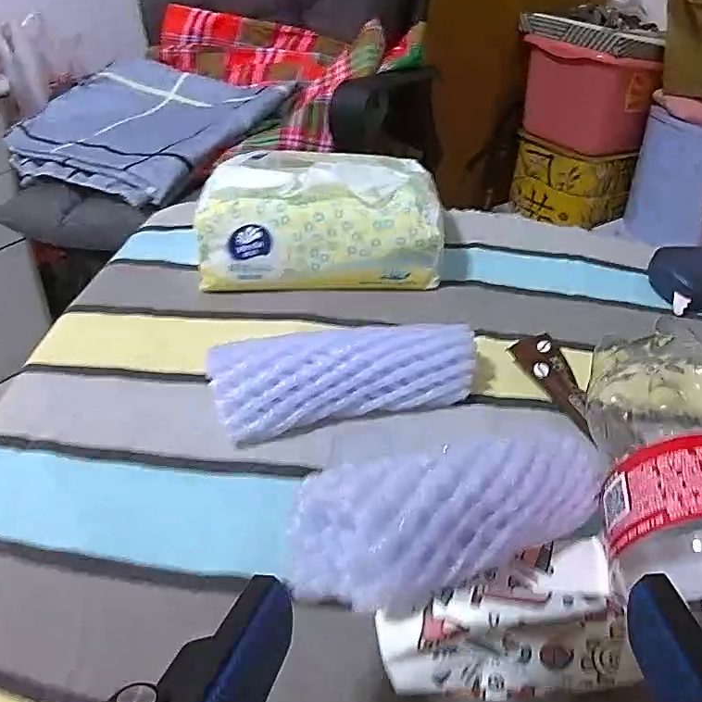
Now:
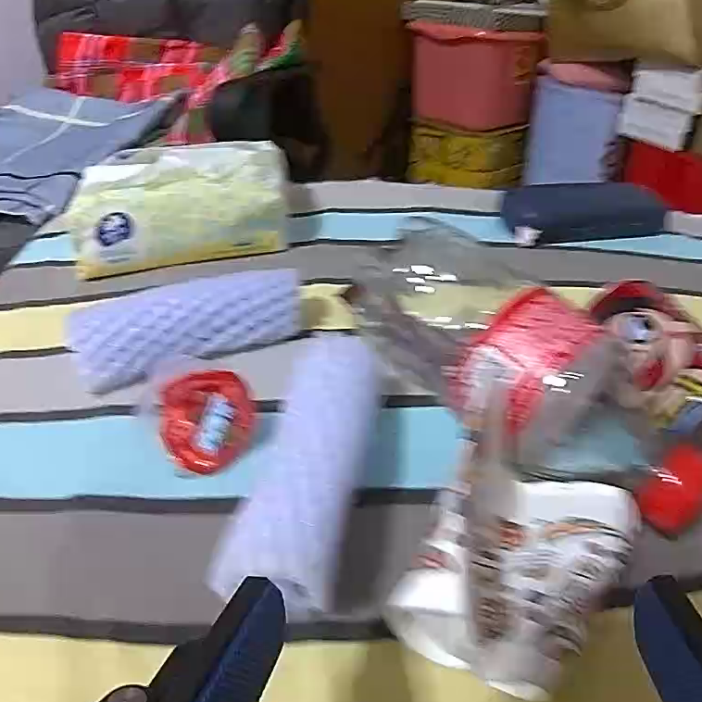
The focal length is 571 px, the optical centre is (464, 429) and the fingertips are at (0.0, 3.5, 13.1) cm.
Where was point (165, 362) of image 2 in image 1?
[321, 418]
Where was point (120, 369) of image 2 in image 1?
[271, 421]
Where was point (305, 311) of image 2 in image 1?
[475, 374]
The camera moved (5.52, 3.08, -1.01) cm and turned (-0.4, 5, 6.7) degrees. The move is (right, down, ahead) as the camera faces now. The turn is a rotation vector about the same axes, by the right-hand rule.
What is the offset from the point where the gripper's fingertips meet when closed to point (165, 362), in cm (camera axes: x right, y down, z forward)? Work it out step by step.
Same point in image 1: (321, 418)
Lens distortion: too large to triangulate
Estimated depth ≈ 22.0 cm
Right of the camera ≈ -12.8 cm
Down from the camera ≈ -2.9 cm
From the fingertips = (right, down, depth) - fingertips = (-12.8, -2.9, 22.0) - (0.0, 3.5, 13.1) = (-12.8, -6.4, 8.9) cm
Between the fingers? no
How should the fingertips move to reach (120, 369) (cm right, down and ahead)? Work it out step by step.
Same point in image 1: (271, 421)
Lens distortion: too large to triangulate
Estimated depth ≈ 20.9 cm
Right of the camera ≈ -14.5 cm
Down from the camera ≈ -2.6 cm
From the fingertips = (right, down, depth) - fingertips = (-14.5, -2.6, 20.9) - (0.0, 3.5, 13.1) = (-14.5, -6.1, 7.8) cm
Between the fingers? no
